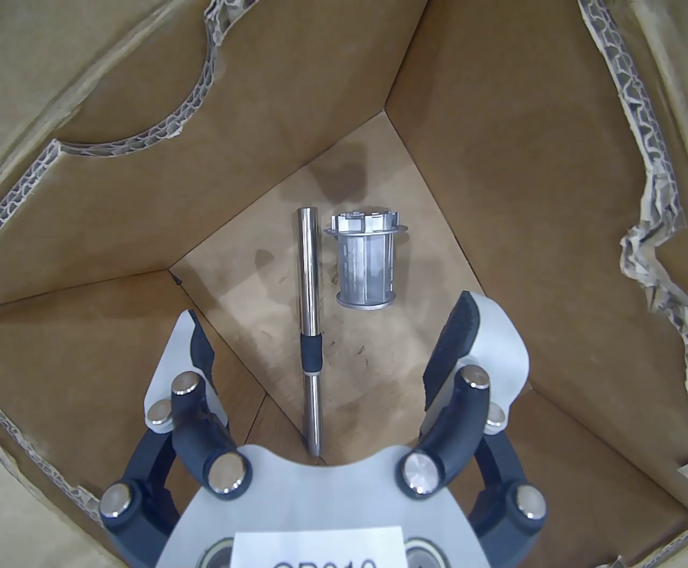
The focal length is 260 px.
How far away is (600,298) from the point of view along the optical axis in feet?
0.370

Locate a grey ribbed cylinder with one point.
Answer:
[366,267]

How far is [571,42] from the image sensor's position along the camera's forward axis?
0.064m

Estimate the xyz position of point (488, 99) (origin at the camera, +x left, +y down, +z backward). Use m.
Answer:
(-0.065, -0.080, -0.105)

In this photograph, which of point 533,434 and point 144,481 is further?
point 533,434

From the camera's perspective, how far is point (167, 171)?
0.339 feet

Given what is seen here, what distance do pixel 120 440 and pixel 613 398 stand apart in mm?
268

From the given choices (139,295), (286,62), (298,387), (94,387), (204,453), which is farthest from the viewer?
(298,387)

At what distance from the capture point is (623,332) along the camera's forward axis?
110mm

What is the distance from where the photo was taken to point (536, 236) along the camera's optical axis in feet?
0.428

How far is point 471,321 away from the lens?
3.36 inches

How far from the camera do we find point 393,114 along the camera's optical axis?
18.6 cm

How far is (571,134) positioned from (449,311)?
17.3cm

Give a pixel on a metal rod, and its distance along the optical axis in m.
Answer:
(308, 280), 0.210 m

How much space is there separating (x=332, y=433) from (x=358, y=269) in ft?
0.583

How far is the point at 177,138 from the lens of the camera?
89 millimetres

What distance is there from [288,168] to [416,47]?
0.107 meters

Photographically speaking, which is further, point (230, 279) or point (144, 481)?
point (230, 279)

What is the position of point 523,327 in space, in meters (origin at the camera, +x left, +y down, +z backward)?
(-0.148, 0.033, -0.203)
